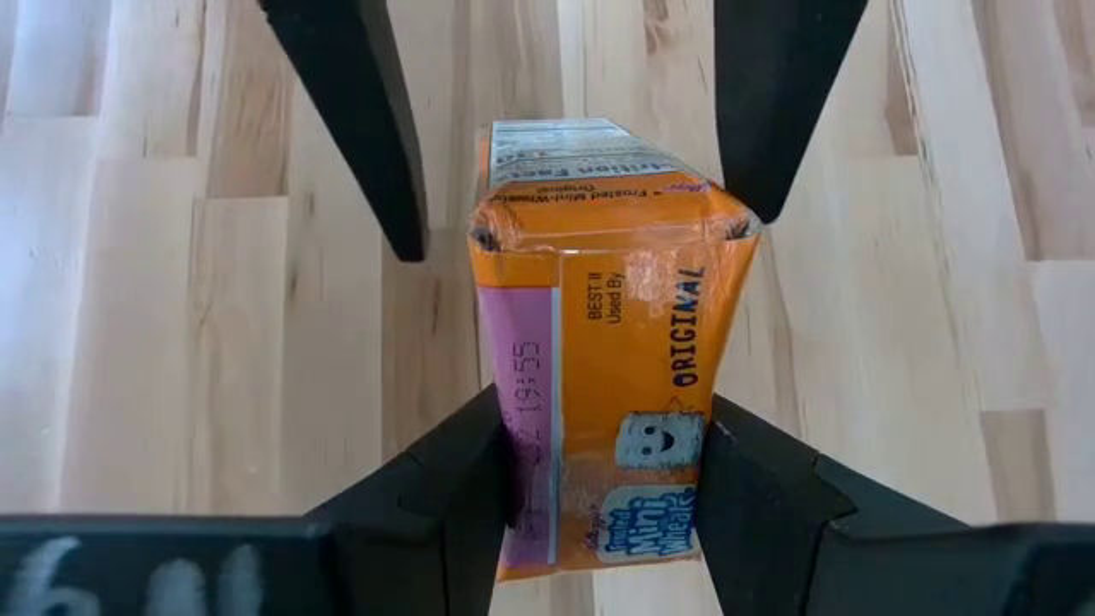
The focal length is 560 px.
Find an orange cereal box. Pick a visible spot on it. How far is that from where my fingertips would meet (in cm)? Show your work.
Where the fingertips would meet: at (602, 410), depth ≈ 11.0 cm
Orange cereal box: at (613, 240), depth ≈ 7.7 cm
Ahead = object depth - fingertip depth = 7.7 - 11.0 = -3.3 cm
Right of the fingertips ≈ -0.2 cm
Down from the fingertips ≈ -2.9 cm
Total distance = √(ahead² + right² + down²) = √((-3.3)² + (-0.2)² + (-2.9)²) = 4.4 cm
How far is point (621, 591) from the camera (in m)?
0.234
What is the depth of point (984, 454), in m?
0.250
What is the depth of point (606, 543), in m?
0.098
